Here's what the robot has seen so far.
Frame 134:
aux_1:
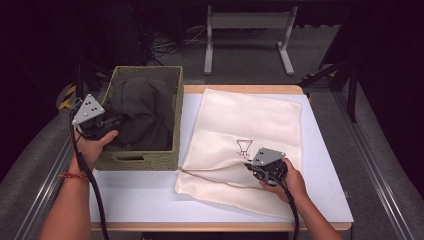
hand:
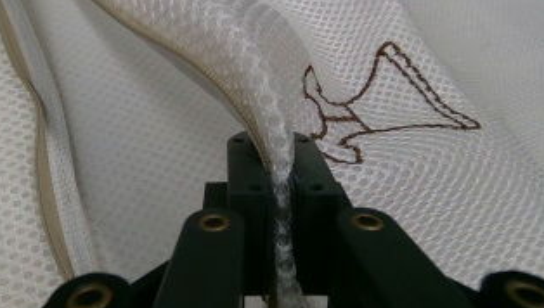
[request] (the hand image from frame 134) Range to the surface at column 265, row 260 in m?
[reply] 0.081 m
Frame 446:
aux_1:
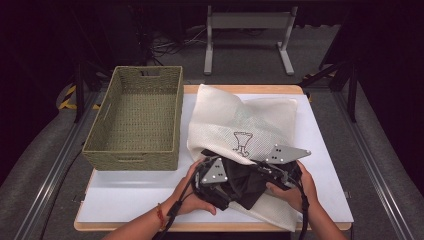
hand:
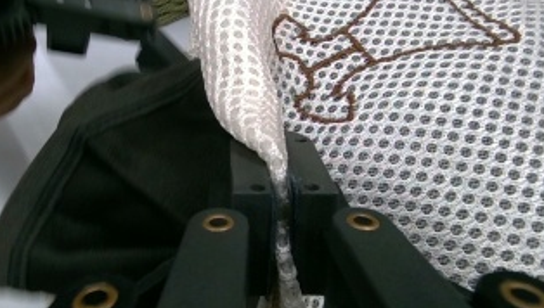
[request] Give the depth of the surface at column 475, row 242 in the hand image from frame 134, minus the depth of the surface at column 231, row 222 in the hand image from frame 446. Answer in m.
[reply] 0.098 m
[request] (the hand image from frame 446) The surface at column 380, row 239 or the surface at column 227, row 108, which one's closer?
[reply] The surface at column 380, row 239
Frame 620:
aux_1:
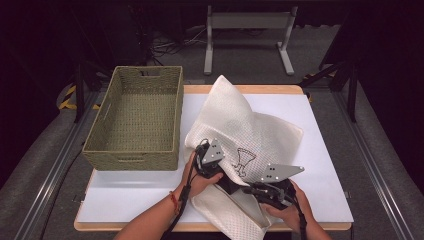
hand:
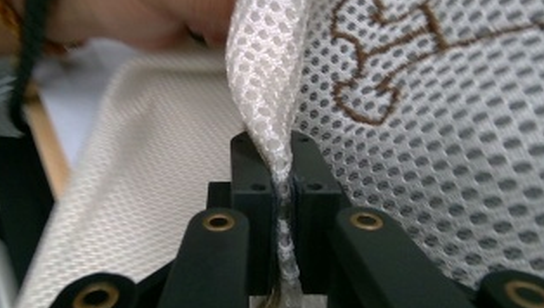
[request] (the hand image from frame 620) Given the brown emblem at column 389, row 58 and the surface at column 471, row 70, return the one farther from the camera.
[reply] The brown emblem at column 389, row 58
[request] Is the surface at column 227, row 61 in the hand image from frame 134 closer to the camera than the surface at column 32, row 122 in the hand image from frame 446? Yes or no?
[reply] Yes
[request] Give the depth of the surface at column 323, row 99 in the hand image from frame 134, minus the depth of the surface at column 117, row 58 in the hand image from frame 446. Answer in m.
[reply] -0.088 m
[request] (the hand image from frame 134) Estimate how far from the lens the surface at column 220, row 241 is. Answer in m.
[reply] 0.065 m
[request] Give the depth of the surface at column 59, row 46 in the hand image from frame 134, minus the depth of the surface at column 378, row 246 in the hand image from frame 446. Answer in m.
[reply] 0.095 m
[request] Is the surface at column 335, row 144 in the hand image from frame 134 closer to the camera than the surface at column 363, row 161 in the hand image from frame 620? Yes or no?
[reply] No
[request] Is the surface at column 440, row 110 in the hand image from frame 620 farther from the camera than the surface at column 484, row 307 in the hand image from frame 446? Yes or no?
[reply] Yes
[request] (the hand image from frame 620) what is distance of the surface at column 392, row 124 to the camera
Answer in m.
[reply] 0.126 m
